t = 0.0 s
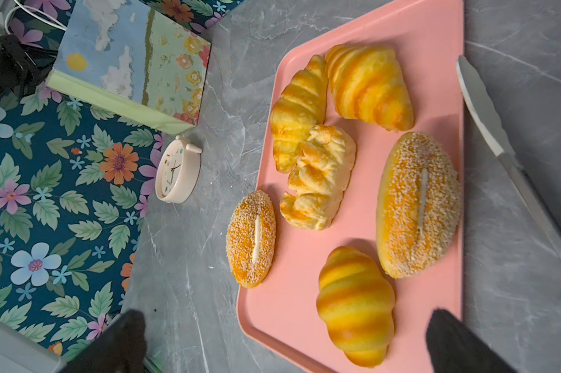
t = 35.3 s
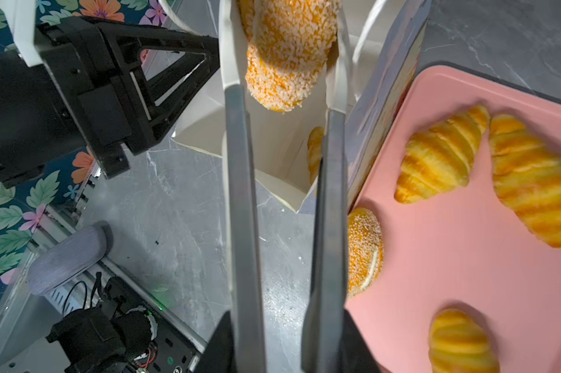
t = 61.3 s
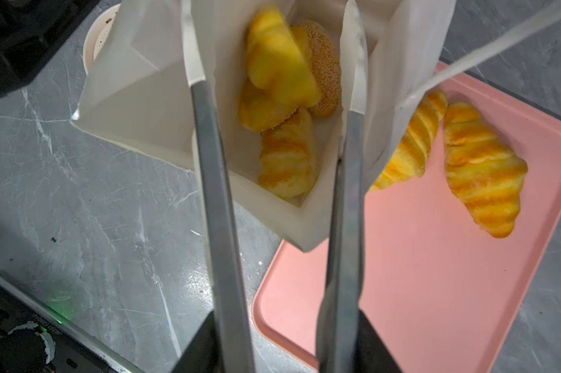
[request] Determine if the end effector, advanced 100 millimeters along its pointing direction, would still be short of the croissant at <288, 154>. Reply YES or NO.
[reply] YES
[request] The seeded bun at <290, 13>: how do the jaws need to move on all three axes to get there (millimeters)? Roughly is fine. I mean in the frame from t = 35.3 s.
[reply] 4 to the right, then 81 up, then 63 forward
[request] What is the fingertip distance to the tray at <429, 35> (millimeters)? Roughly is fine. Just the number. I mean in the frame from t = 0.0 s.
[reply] 313
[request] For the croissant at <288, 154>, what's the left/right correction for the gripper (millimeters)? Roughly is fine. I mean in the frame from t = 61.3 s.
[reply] 8 to the right
